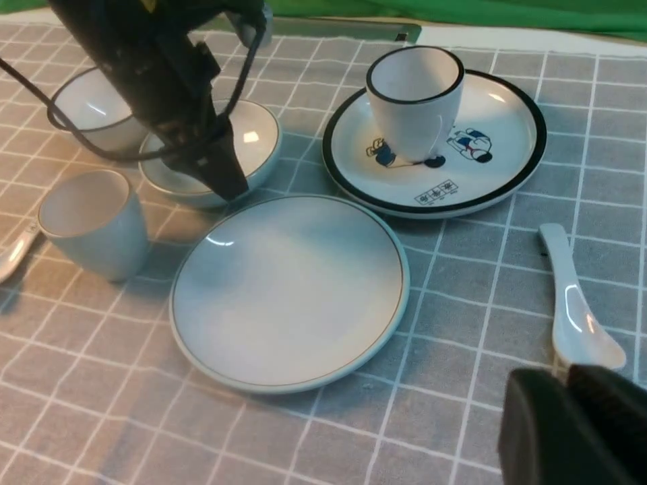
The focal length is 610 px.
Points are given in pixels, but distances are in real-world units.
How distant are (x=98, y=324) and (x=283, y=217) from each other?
170 millimetres

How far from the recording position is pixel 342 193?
535 millimetres

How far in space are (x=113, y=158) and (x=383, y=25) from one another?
0.332 metres

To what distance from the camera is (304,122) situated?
24.05 inches

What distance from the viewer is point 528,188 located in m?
0.511

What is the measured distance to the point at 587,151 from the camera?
527 mm

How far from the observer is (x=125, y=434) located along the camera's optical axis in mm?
422

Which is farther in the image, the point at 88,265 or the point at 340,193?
the point at 340,193

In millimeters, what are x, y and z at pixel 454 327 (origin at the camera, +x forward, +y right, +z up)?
(435, 94, -61)

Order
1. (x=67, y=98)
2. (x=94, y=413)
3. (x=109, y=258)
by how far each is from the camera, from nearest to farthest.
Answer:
(x=94, y=413) → (x=109, y=258) → (x=67, y=98)

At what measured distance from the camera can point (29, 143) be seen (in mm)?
660

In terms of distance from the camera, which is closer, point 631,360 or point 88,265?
point 631,360

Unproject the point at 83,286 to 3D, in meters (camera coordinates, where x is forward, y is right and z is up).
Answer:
(0.517, -0.201, -0.037)

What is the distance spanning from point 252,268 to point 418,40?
34.3 cm

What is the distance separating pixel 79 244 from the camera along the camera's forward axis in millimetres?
463

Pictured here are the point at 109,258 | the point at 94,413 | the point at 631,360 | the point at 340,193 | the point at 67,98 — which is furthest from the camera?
the point at 67,98

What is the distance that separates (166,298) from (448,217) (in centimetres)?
23.9

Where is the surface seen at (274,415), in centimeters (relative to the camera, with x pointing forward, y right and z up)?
(41.3, -3.3, -11.8)

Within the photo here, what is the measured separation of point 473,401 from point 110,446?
0.809 ft

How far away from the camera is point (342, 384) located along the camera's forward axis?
0.420 meters

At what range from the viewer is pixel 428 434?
0.389m

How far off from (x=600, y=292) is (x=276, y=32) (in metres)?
0.476

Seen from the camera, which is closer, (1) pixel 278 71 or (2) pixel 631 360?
(2) pixel 631 360
